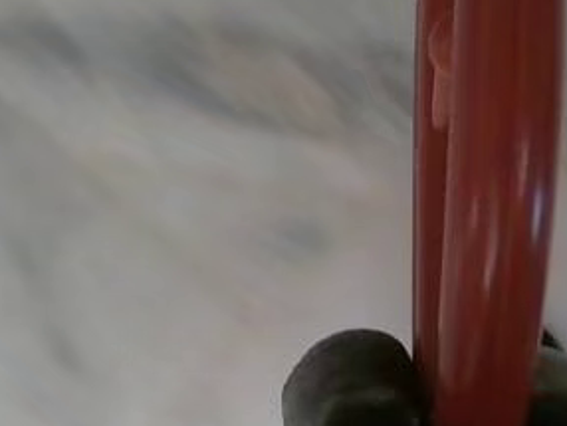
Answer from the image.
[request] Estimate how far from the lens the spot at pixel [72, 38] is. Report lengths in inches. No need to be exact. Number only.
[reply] 28
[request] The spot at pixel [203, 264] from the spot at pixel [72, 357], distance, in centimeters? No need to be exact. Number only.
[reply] 14
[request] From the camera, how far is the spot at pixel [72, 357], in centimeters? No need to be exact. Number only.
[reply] 68
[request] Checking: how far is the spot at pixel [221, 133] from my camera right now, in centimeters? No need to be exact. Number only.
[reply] 65
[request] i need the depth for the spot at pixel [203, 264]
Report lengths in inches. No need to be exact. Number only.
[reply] 26
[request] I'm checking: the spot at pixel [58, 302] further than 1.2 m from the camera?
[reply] No
